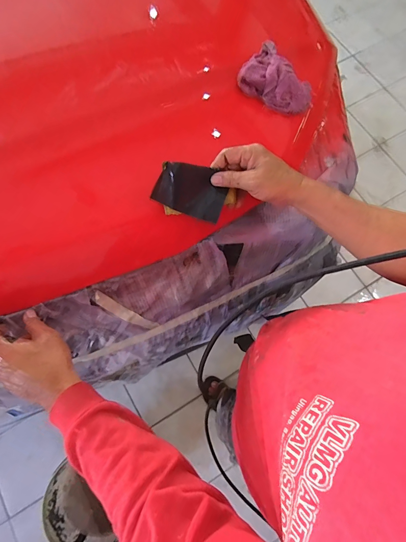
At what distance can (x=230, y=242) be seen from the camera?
1.752 feet

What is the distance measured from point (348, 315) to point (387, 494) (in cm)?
21.0

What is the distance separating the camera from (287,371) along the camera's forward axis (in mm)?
331

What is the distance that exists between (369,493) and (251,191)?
1.210ft

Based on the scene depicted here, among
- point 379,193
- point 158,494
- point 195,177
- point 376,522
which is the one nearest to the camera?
point 376,522

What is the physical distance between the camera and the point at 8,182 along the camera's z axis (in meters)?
0.483

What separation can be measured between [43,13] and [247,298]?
2.485m

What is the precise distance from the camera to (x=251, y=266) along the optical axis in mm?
595

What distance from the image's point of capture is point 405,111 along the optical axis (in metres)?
1.794

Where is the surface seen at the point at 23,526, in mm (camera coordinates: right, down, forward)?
(-678, 964, 1175)

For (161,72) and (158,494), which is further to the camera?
(161,72)

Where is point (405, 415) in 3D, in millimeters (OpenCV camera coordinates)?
(126, 90, 193)

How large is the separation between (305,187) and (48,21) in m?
2.547

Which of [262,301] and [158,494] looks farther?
[262,301]

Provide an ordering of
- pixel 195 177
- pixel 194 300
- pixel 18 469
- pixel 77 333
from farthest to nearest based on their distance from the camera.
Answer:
pixel 18 469 > pixel 194 300 > pixel 77 333 > pixel 195 177

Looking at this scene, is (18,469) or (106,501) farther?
(18,469)

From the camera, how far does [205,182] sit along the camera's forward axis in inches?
18.44

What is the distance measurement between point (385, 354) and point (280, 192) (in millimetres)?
266

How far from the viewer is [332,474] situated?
0.203 m

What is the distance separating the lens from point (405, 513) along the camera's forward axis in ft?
0.522

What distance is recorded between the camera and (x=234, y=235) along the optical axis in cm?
53.7

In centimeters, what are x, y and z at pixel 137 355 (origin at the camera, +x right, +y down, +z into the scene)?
(-12.6, 16.3, 60.0)

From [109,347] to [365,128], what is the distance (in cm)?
187.8
